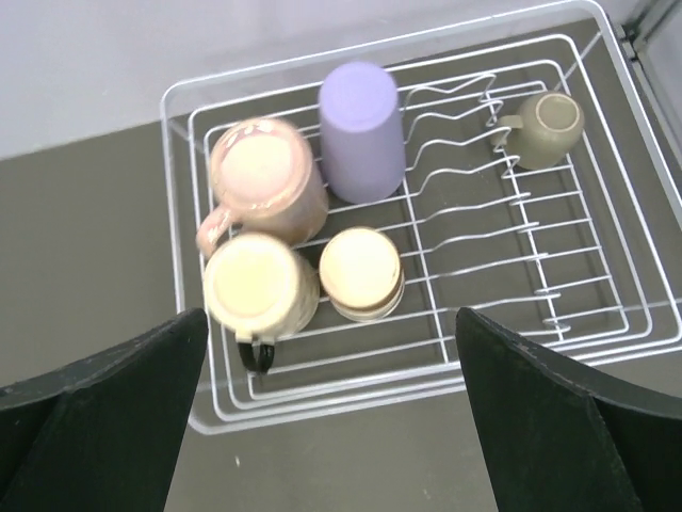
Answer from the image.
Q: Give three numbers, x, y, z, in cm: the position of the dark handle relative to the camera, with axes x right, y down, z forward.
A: (-7.2, 9.1, 36.8)
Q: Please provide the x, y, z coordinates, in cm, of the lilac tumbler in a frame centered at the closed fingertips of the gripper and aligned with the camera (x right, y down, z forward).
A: (1.8, -12.0, 16.2)
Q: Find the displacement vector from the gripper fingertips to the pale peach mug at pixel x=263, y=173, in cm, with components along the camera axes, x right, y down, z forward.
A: (-5.6, -8.7, 17.4)
